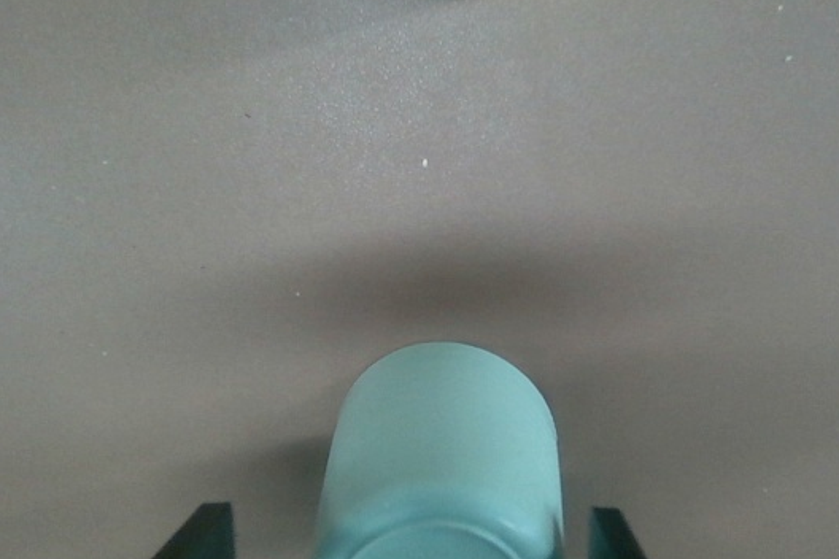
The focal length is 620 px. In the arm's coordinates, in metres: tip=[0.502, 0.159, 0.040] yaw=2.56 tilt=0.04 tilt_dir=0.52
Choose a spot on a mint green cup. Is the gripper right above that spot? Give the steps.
Mint green cup: at (440, 518)
Spot straight below the gripper: (418, 523)
Error right in the picture ≈ 0.008 m
Error up in the picture ≈ 0.021 m
Picture right, in the arm's axes = (cos(yaw), sin(yaw)) = (cos(2.56), sin(2.56)) = (-0.836, 0.549)
Picture up, in the arm's axes = (-sin(yaw), cos(yaw)) = (-0.549, -0.836)
Move = error right × picture right + error up × picture up = 0.008 × (-0.836, 0.549) + 0.021 × (-0.549, -0.836) = (-0.018, -0.013) m
New position = tip + move = (0.502, 0.159) + (-0.018, -0.013) = (0.484, 0.146) m
Length of the move = √((-0.018)² + (-0.013)²) = 0.022 m
Lined up (within 0.02 m)? 0.022 ≥ 0.02, so no
